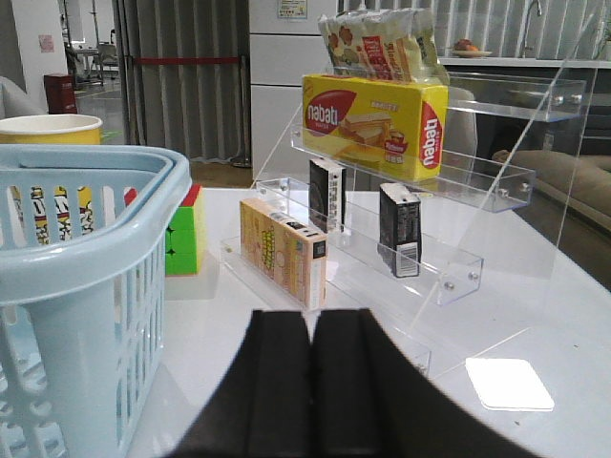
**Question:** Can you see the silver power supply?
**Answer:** no

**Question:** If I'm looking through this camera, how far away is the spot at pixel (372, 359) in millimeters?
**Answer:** 91

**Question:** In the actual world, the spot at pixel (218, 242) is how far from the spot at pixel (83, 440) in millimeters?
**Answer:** 419

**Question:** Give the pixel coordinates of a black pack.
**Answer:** (399, 229)

